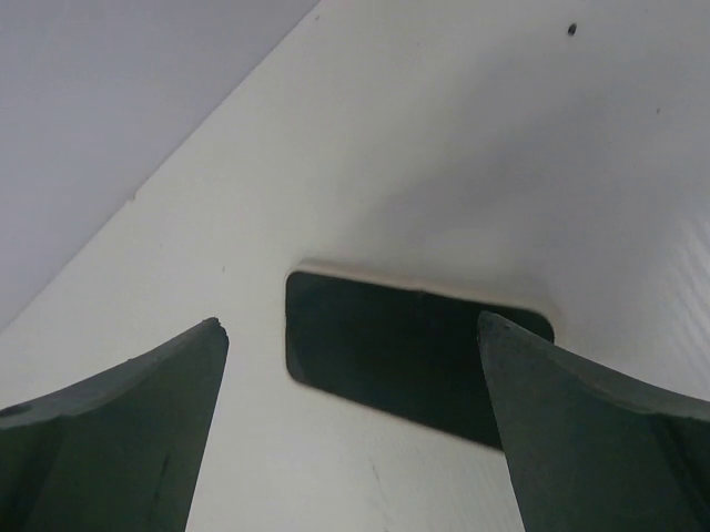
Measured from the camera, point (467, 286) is 21 centimetres away.
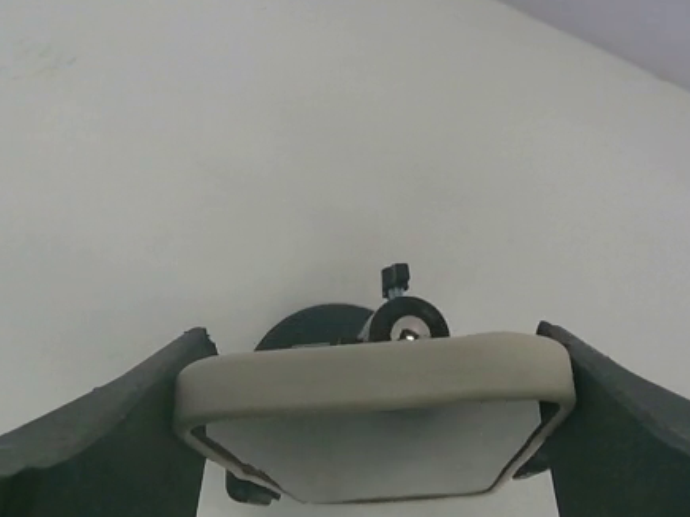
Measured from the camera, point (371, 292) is 42 centimetres away.
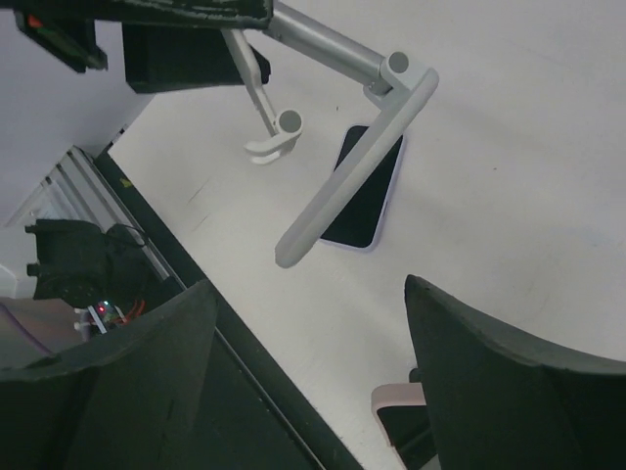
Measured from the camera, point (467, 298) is 37 centimetres away.
